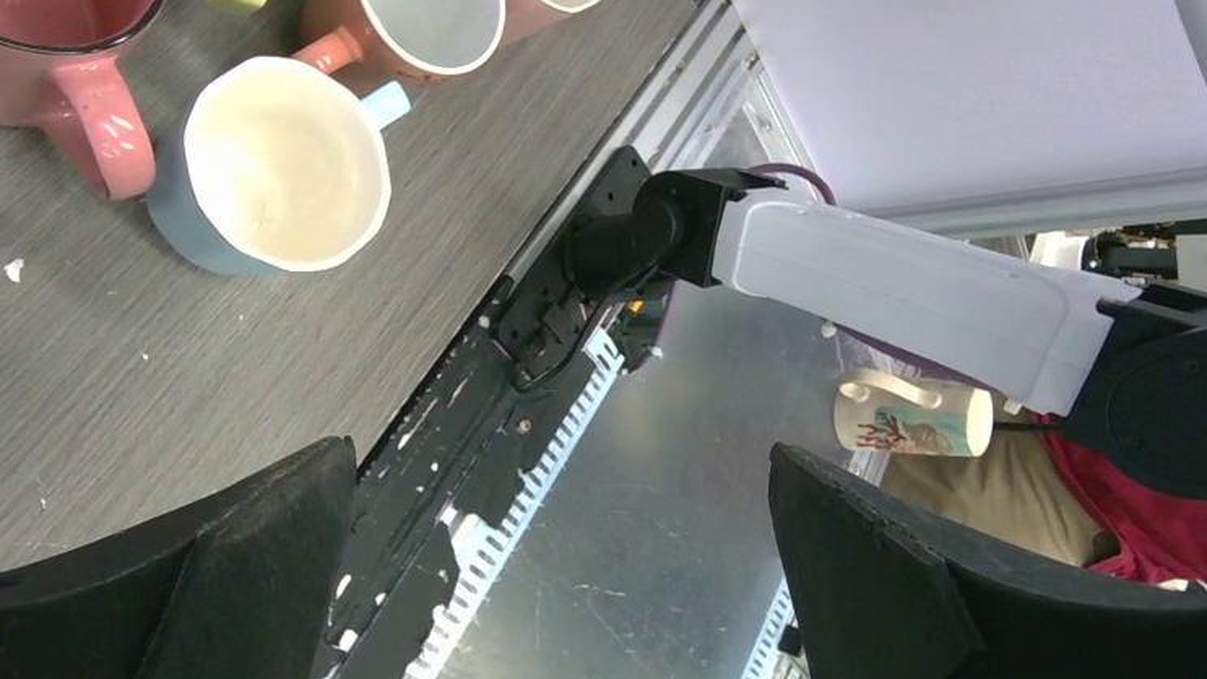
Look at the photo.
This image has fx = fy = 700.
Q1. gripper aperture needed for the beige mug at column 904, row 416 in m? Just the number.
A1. 0.082

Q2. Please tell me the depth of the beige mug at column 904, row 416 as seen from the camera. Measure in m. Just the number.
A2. 0.744

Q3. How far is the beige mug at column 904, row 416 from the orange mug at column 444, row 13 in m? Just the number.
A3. 0.618

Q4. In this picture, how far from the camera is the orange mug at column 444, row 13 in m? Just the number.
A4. 0.355

